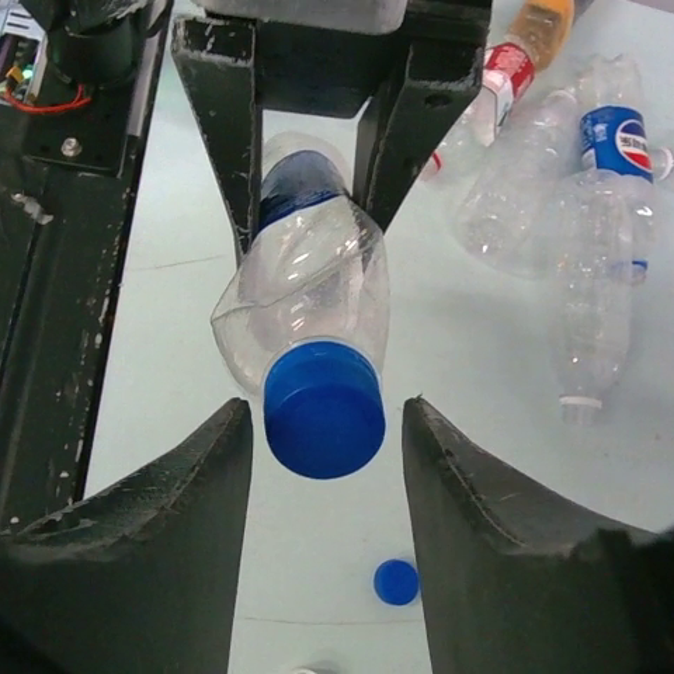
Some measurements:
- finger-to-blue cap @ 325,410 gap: 0.7 centimetres
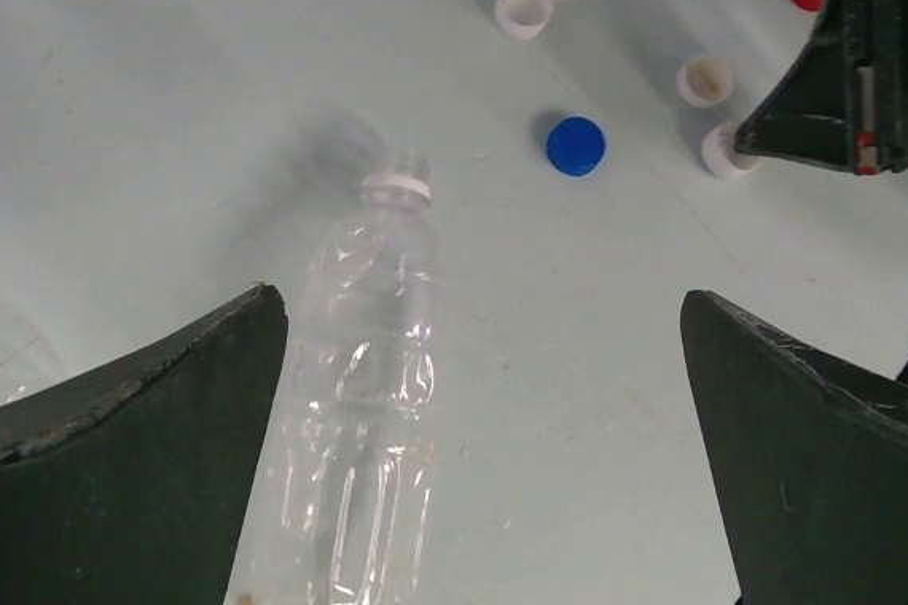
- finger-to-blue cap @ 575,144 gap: 22.5 centimetres
